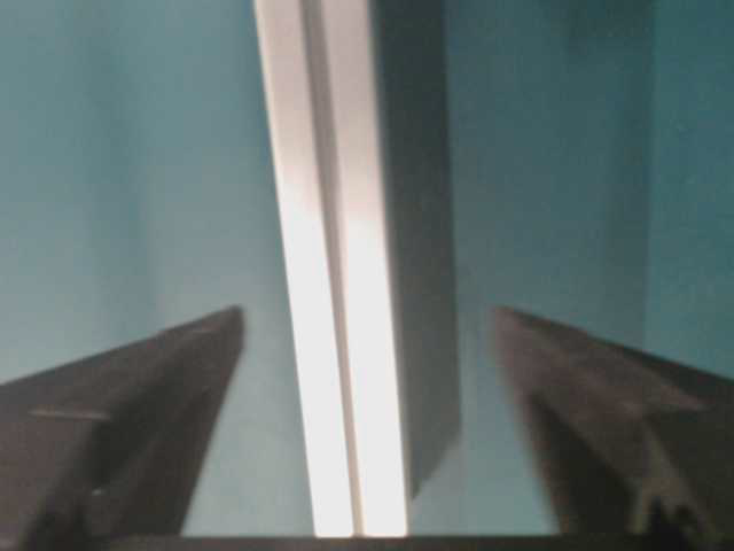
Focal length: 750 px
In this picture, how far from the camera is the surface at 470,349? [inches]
10.9 in
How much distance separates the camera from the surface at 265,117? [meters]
0.254 m
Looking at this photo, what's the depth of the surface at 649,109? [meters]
0.244 m
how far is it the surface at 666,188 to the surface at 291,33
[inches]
5.3 in
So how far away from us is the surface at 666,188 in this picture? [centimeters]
25.2 cm
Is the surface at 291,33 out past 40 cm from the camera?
no
